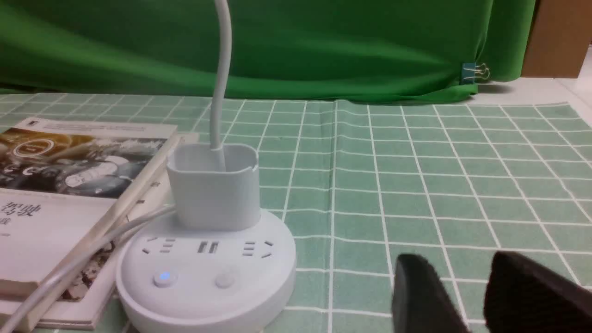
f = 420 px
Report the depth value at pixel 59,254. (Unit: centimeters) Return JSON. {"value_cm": 30.9}
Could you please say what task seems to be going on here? The gripper seems to be getting ready to interact with the white power strip on the table, though the exact task isn't clear.
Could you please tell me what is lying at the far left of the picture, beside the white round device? Books or magazines
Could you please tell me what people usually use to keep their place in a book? A bookmark
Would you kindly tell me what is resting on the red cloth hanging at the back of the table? The cloth hanging at the back is green, not red, and a small binder clip is attached to it.
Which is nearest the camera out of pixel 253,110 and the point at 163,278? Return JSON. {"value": "point at 163,278"}
